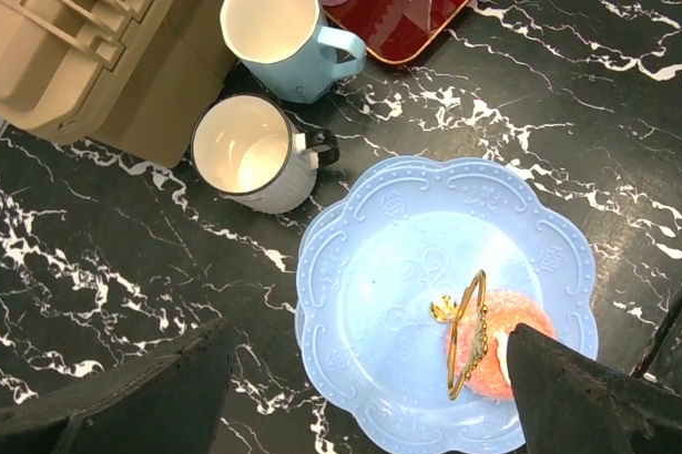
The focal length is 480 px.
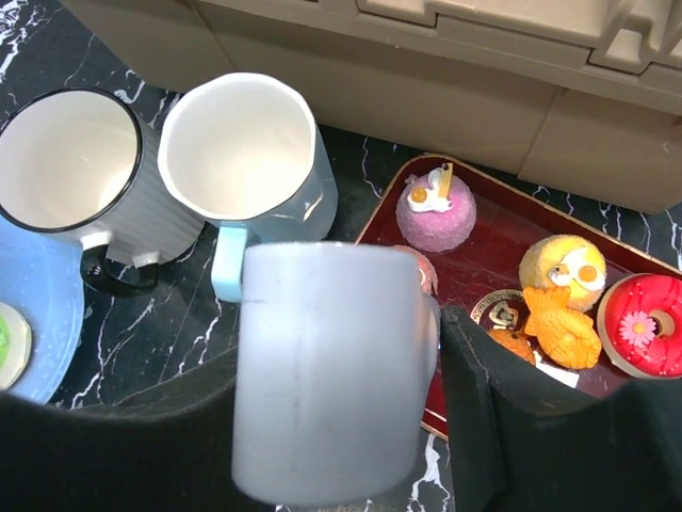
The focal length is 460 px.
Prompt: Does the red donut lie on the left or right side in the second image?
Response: right

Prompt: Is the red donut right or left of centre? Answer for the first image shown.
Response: right

